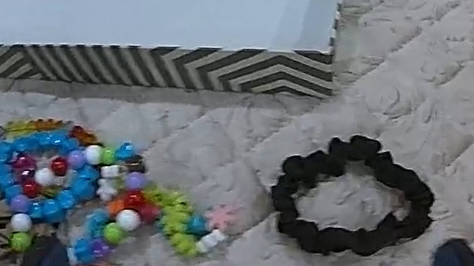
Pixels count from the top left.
Does the black scrunchie at x=301, y=172 span more than 9 cm in width? Answer yes or no.
Answer:
No.
On screen, must the striped tray at x=306, y=73 move down or up to reach the black scrunchie at x=301, y=172?
Answer:
Down.
